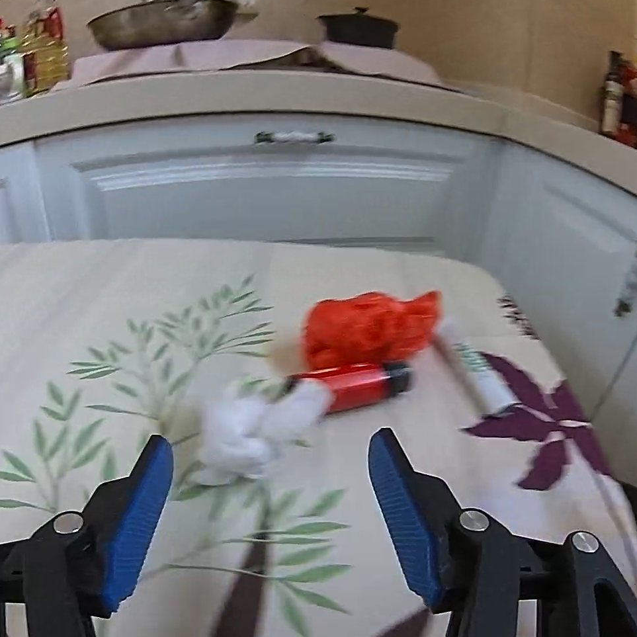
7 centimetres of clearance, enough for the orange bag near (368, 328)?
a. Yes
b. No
a.
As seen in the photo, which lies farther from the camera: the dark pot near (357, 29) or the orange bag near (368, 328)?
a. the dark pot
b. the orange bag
a.
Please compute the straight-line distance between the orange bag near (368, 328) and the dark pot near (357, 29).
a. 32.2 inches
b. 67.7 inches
a.
